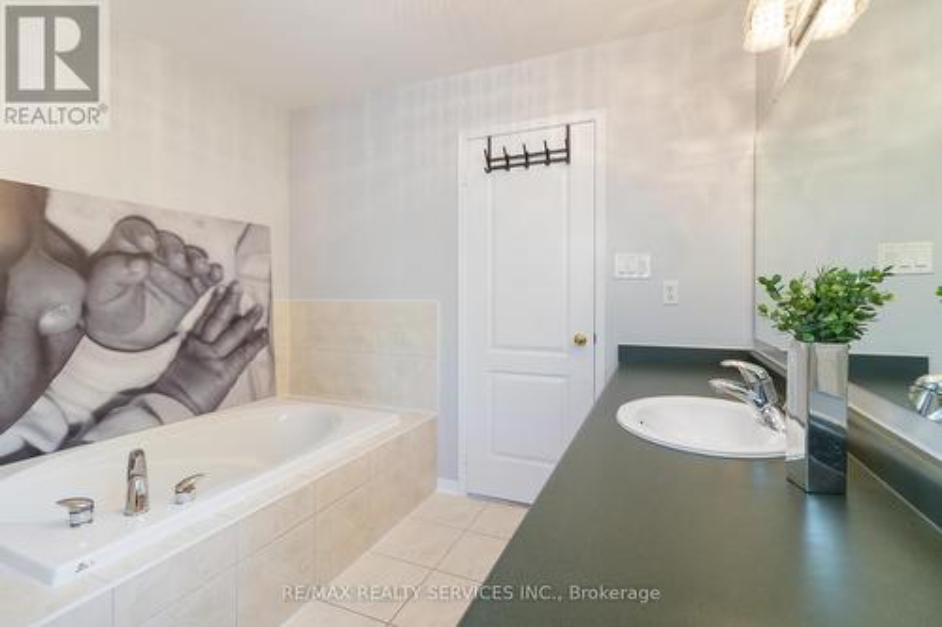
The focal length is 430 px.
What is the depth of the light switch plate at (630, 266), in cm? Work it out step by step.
Edges: (613, 266), (651, 266)
Actual size: about 18.8 cm
Size in pixels = 651 - 613 = 38 px
Distance from the camera = focal length * actual size / size in pixels = 430 * 18.8 / 38 = 212.7 cm
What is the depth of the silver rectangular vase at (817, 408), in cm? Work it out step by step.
Edges: (818, 342), (815, 494)
Actual size: about 26.0 cm
Size in pixels = sqrt((818 - 815)^2 + (494 - 342)^2) = 152 px
Distance from the camera = focal length * actual size / size in pixels = 430 * 26.0 / 152 = 73.6 cm
